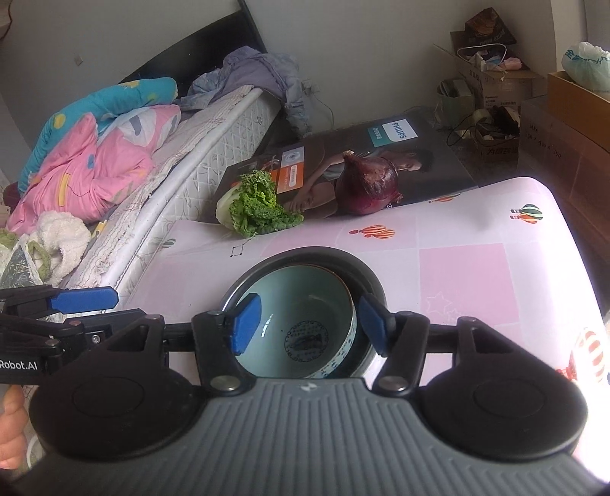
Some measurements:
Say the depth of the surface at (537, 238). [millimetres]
252 millimetres
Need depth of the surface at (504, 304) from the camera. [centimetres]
21.8 centimetres
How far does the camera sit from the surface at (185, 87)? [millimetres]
1348 millimetres
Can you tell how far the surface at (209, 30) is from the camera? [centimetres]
126.4 centimetres
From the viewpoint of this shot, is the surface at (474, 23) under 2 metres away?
yes
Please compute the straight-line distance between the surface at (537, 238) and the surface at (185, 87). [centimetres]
166.7 centimetres
